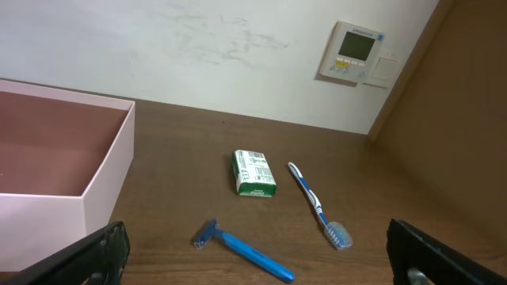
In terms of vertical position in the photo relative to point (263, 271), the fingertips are further up.
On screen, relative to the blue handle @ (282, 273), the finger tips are higher.
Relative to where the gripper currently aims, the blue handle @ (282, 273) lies 0.03m to the right and 0.17m down.
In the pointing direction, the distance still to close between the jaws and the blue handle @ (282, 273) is 0.12m.
